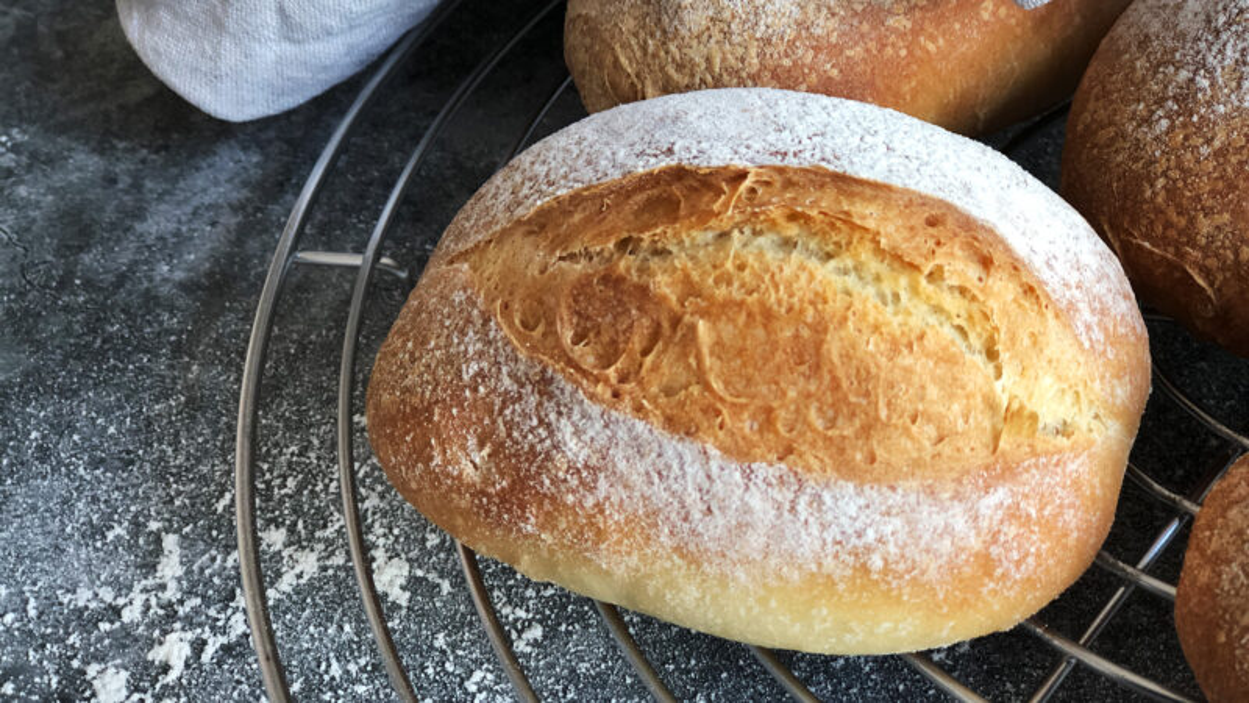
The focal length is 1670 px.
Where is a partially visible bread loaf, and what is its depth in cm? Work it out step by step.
Location: (768, 377)
Edges: (387, 339), (1143, 402)
Size in pixels = √((1143 - 387)² + (402 - 339)²) = 759 px
True size ≈ 11.8 cm
Distance from the camera = focal length × true size / size in pixels = 1670 × 11.8 / 759 = 26.0 cm
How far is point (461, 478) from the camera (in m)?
0.265
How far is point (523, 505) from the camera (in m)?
0.261
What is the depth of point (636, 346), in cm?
25.8
